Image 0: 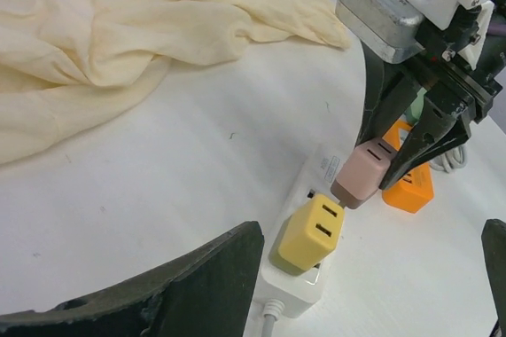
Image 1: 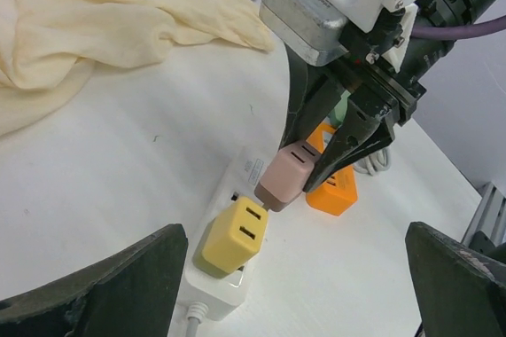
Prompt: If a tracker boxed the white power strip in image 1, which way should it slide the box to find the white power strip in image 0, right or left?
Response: right

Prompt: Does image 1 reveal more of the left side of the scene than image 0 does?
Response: no

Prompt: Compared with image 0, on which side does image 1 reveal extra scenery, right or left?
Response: right

